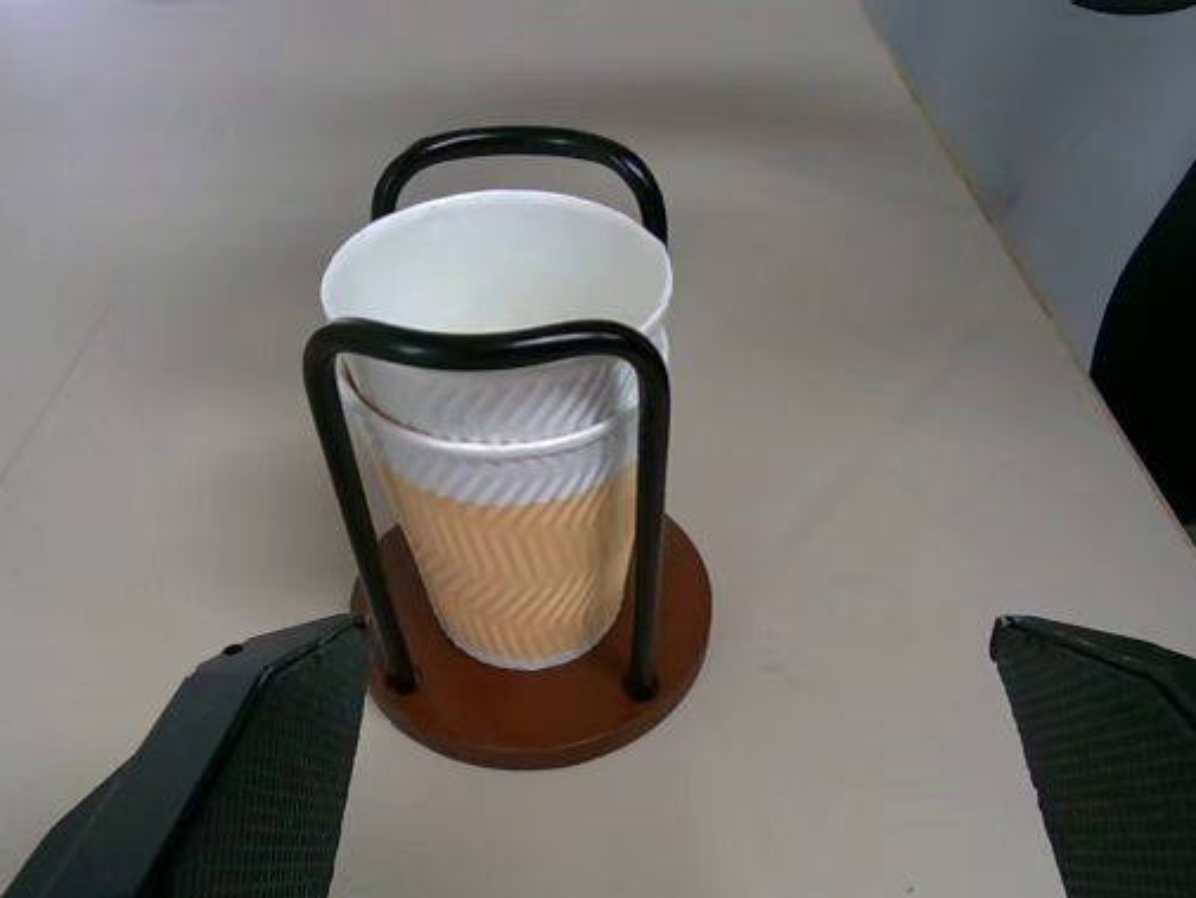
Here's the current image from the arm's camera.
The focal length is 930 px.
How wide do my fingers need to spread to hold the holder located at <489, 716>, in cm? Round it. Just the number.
7
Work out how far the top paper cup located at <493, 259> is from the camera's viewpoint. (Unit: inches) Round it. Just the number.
9
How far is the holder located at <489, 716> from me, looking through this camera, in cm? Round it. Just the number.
24
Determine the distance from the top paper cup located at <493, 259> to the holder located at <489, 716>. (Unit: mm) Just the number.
113
